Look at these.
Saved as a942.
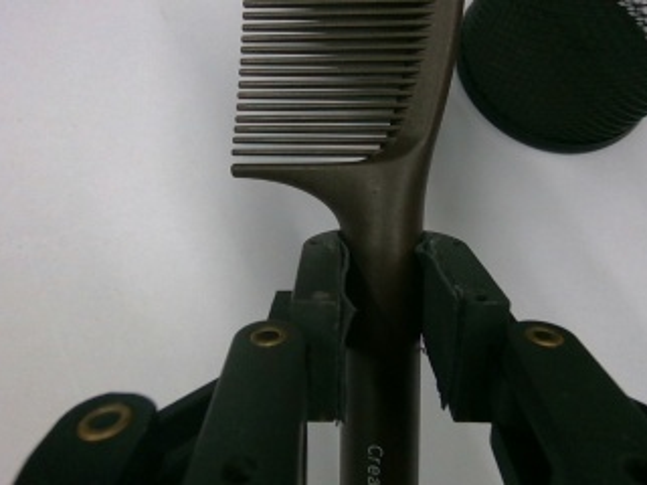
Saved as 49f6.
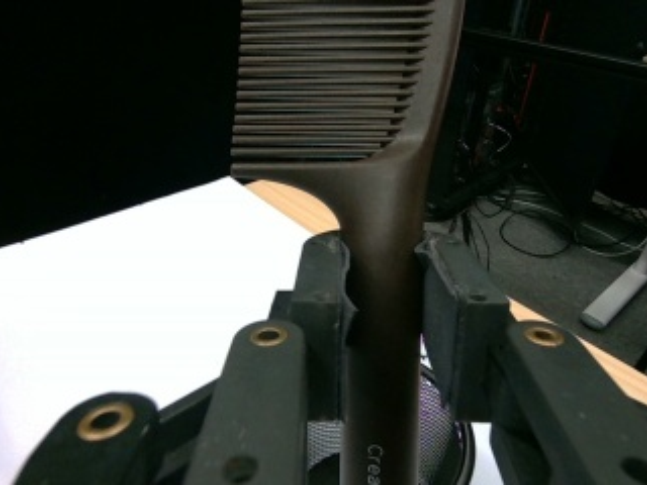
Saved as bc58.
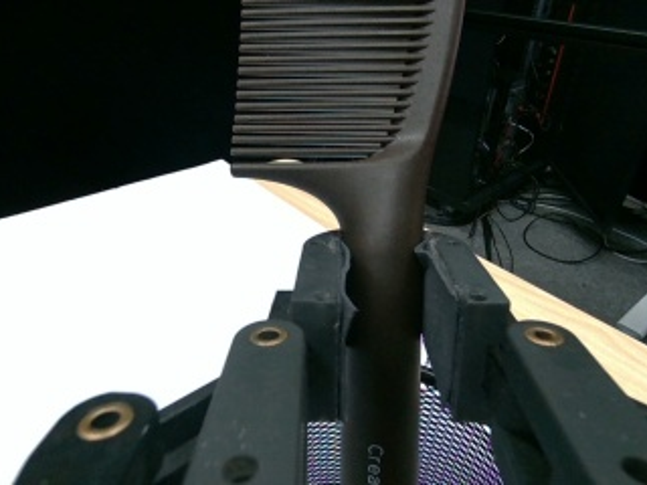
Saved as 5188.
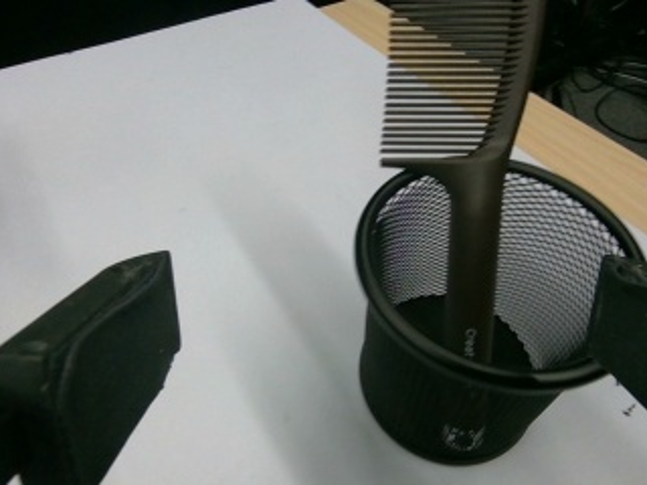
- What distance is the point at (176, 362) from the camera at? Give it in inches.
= 8.7
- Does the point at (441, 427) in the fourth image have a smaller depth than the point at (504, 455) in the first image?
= no
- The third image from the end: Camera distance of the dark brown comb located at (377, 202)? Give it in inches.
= 3.7
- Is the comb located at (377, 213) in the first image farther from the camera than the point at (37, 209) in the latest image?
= no
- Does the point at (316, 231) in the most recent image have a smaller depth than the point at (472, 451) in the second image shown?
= no
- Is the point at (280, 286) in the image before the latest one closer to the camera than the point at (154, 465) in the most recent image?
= no
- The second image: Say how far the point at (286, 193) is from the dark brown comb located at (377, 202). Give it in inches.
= 19.2
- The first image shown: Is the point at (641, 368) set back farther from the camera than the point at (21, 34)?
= no
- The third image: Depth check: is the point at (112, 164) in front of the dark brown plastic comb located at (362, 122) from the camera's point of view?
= no
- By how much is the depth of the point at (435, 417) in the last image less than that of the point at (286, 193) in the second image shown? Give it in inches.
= 16.6
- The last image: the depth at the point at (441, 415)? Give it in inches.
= 6.0
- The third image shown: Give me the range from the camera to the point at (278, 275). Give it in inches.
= 13.5
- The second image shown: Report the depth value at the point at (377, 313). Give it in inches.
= 3.8
